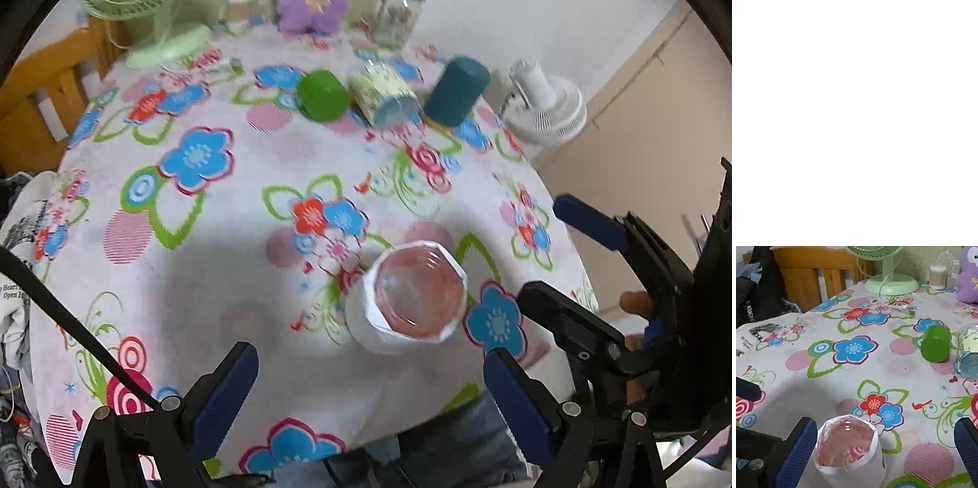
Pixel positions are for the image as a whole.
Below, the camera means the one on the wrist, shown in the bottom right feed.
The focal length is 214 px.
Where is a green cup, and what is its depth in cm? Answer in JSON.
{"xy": [936, 343], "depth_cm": 34.2}
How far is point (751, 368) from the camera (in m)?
0.365
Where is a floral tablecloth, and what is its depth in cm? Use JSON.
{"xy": [922, 461], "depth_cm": 23.1}
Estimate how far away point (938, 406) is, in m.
0.292
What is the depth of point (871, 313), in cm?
51.6
